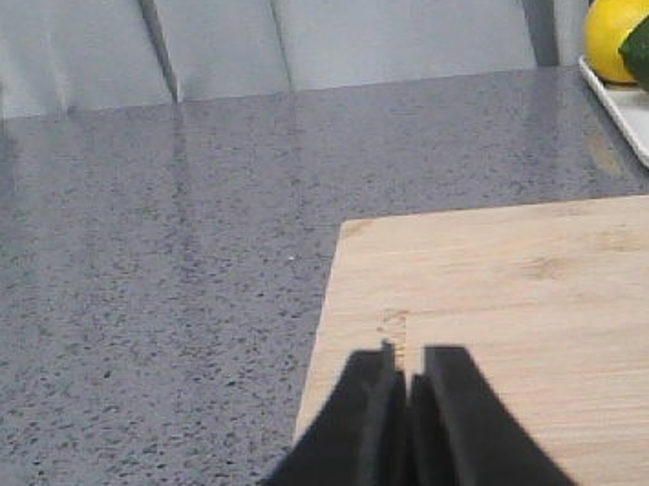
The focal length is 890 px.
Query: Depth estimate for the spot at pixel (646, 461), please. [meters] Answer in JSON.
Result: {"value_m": 0.219}
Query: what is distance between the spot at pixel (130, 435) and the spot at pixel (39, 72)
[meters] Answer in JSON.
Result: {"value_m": 0.467}
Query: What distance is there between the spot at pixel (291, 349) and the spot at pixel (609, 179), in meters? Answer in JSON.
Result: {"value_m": 0.202}
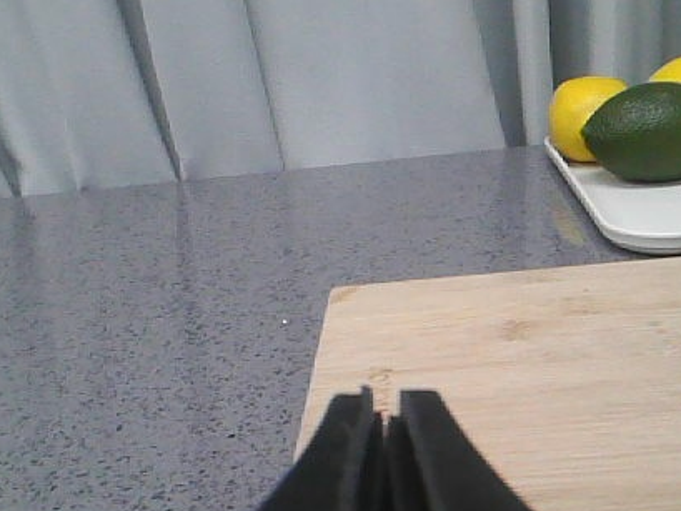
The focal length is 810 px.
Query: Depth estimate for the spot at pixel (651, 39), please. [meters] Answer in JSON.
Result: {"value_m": 0.699}
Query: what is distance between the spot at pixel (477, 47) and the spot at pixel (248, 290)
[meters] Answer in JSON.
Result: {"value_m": 0.325}
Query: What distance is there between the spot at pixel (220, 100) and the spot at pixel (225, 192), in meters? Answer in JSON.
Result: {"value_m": 0.079}
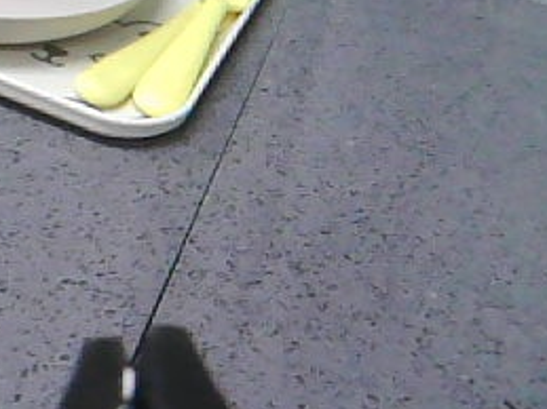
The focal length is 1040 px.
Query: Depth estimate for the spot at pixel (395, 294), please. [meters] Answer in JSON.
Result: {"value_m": 0.404}
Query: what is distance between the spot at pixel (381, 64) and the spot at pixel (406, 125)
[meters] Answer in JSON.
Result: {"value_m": 0.057}
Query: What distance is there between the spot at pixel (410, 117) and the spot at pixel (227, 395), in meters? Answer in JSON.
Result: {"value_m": 0.222}
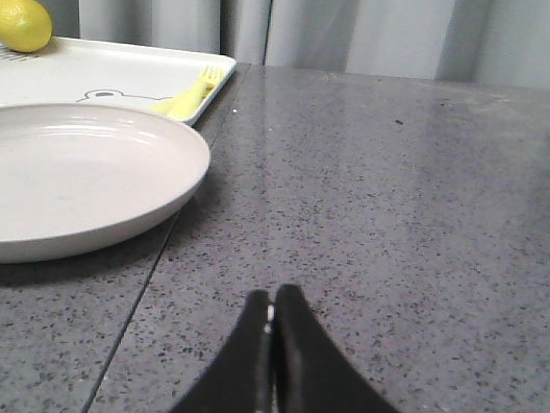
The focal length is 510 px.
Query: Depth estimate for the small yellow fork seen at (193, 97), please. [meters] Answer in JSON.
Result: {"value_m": 0.486}
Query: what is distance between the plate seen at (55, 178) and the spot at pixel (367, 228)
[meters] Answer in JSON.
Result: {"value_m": 0.205}
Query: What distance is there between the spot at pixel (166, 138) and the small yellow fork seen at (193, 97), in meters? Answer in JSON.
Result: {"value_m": 0.123}
